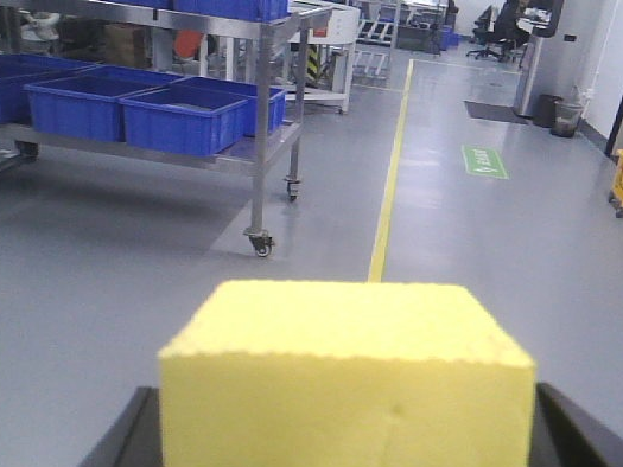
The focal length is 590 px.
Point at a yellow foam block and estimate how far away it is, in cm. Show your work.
Pixel: (343, 428)
Endpoints: (160, 424), (531, 424)
Apparent span = 531 − 160 = 371 px
Actual span ≈ 5.0 cm
Depth = focal length × actual span ÷ apparent span = 590 × 5.0 ÷ 371 = 8.0 cm
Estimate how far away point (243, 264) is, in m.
2.272
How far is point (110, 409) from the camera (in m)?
1.499
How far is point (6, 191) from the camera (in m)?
2.651
